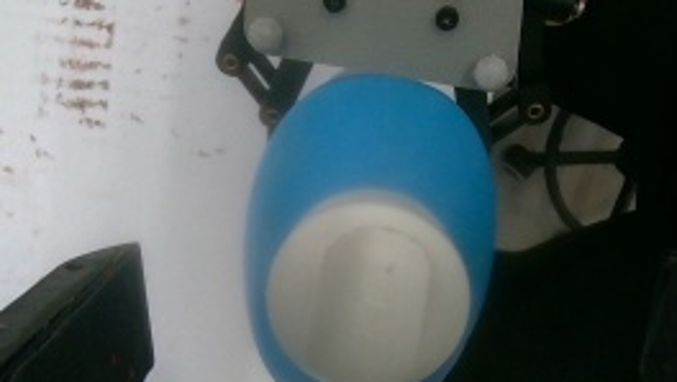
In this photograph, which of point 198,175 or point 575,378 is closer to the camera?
point 198,175

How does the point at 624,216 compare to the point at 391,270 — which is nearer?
the point at 391,270

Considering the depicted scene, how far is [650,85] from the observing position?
433 mm

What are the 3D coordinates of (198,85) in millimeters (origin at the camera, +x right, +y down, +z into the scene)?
(-83, -62, 335)

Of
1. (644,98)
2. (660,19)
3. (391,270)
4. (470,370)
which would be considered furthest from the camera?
(470,370)

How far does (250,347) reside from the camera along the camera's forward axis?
1.190 feet

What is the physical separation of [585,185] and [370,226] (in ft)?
3.088

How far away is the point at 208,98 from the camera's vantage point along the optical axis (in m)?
0.336

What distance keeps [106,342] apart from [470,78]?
9.6cm

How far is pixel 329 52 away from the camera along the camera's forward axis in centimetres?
13.3

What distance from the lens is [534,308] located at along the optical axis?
484mm

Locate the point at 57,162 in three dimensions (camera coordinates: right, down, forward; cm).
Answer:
(-17.1, -1.7, 34.0)

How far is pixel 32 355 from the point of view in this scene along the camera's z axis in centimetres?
6.4

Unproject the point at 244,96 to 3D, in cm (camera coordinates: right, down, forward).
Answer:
(-5.6, -5.6, 33.6)

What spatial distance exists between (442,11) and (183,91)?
239mm

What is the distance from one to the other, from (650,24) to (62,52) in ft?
1.309

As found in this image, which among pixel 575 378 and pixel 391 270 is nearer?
pixel 391 270

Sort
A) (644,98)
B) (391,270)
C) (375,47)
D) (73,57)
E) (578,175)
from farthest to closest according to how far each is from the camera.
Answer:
(578,175) > (644,98) > (73,57) > (375,47) > (391,270)

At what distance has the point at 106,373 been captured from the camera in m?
0.082

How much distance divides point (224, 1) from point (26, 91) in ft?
0.422

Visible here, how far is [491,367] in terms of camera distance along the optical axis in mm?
493

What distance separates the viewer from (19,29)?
1.074 ft

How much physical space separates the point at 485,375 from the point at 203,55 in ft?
1.197
